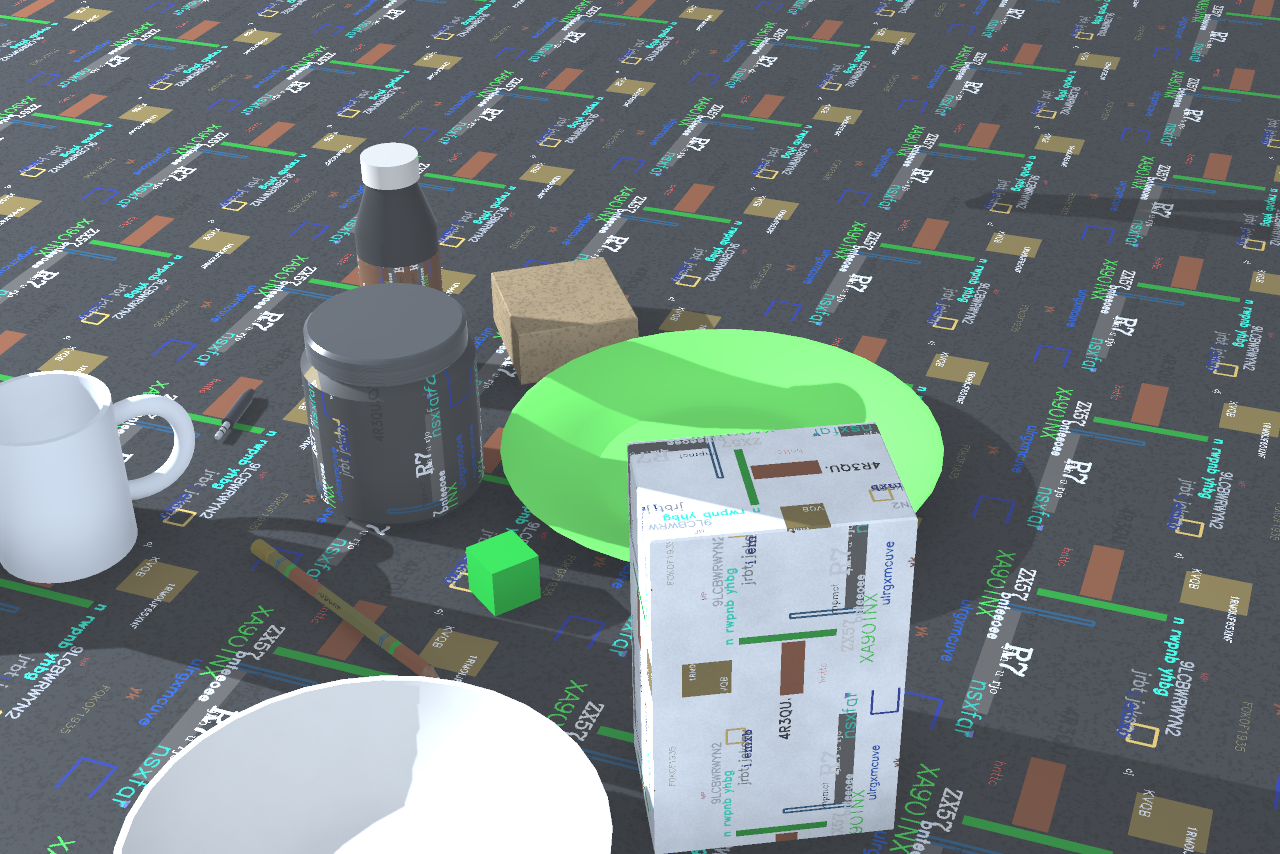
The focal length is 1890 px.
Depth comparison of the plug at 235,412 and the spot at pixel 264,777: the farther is the plug at 235,412.
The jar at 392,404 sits thirty-five inches from the camera.
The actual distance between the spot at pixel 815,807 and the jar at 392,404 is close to eleven inches.
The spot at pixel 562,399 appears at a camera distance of thirty-nine inches.
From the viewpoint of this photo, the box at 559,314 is forty-one inches away.
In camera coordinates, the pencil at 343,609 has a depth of thirty-four inches.
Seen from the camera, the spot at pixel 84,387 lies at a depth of thirty-six inches.
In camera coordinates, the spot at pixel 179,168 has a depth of fifty-one inches.
